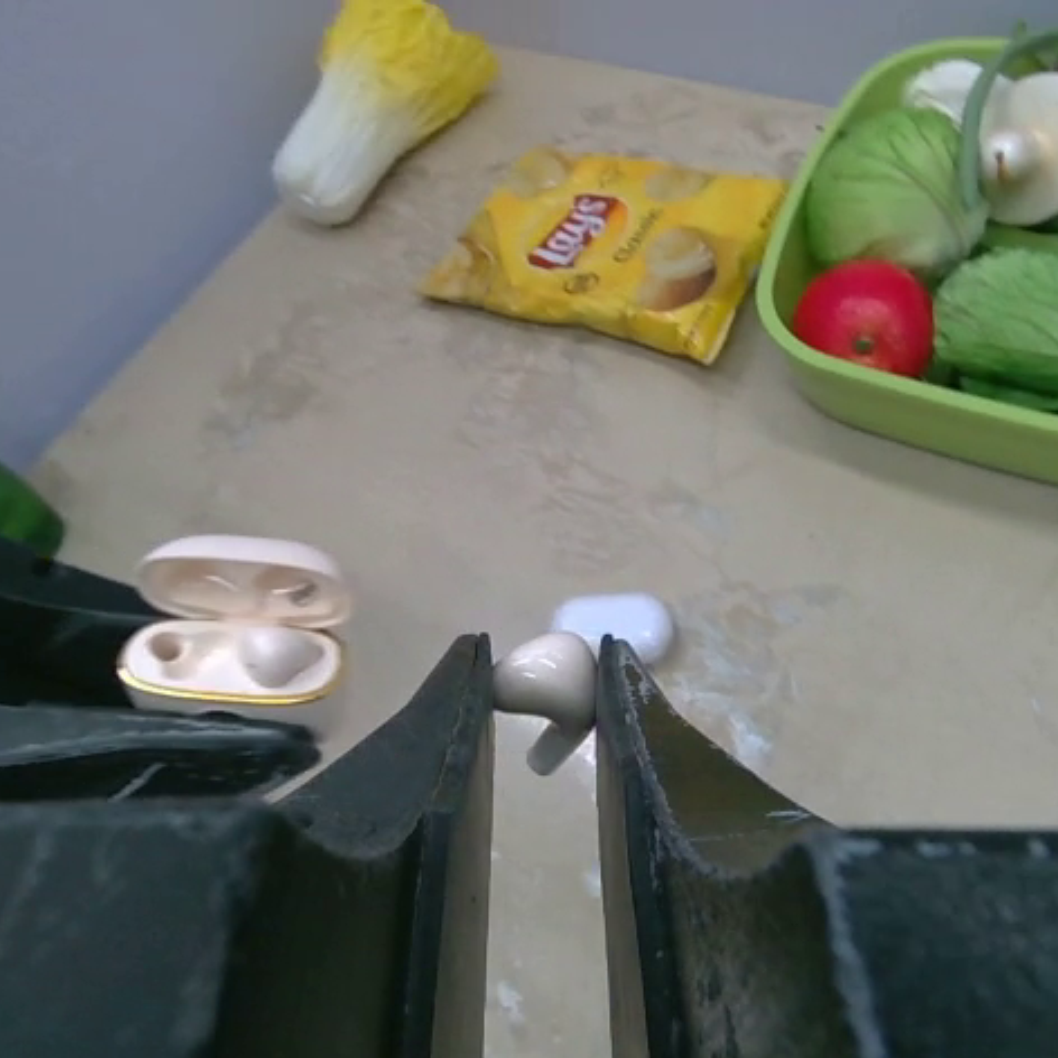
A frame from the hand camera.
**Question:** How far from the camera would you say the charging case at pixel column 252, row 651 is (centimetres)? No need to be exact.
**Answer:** about 21 centimetres

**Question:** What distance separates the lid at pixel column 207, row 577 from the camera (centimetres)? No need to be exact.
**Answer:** about 22 centimetres

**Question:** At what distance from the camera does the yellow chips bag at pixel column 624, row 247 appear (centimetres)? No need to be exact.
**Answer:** about 60 centimetres

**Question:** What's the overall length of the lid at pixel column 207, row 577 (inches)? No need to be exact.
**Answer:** about 2 inches

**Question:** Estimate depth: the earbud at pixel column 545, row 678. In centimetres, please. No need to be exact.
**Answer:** about 14 centimetres

